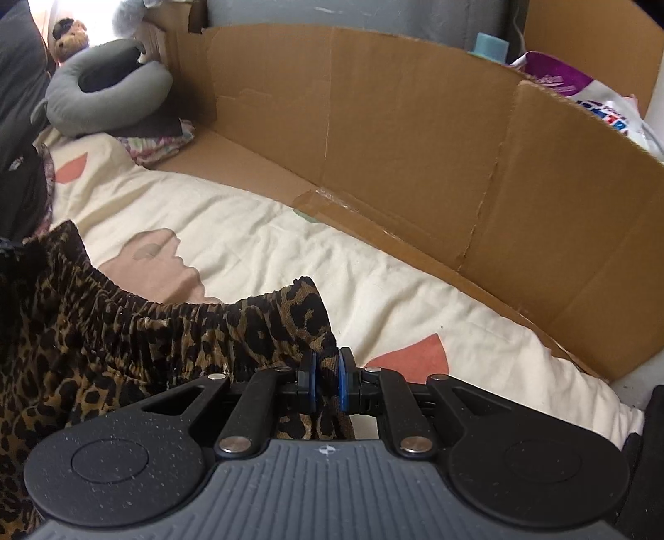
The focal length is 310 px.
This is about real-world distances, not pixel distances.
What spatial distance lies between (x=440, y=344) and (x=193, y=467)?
208mm

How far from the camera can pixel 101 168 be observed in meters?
0.29

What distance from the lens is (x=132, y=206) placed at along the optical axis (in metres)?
0.29

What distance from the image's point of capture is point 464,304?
9.67 inches

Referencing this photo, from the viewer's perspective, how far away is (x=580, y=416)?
166 millimetres

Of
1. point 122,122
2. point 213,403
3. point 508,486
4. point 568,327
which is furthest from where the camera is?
point 122,122

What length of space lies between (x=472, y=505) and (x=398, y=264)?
24.8 centimetres

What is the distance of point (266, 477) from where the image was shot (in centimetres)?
4.6

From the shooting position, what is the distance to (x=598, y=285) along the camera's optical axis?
7.23 inches

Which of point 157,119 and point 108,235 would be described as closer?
point 108,235

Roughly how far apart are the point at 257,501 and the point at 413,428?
3.8cm

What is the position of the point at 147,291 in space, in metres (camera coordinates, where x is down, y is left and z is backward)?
(0.005, 0.164, -0.232)

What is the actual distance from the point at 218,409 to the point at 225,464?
0.091 feet

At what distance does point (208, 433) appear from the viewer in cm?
6.5

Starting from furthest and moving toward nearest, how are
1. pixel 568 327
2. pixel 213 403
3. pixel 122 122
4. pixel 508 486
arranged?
pixel 122 122 → pixel 568 327 → pixel 213 403 → pixel 508 486

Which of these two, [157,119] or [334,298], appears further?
[157,119]

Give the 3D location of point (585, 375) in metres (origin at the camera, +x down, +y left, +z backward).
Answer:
(0.076, -0.212, -0.189)

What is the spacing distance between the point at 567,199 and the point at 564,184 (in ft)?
0.04

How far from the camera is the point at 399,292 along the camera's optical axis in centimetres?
25.7

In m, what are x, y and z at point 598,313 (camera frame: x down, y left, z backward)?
(0.023, -0.221, -0.187)

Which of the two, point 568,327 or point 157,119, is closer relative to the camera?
point 568,327

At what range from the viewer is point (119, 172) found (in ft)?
1.03

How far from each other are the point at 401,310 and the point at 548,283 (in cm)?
14.7
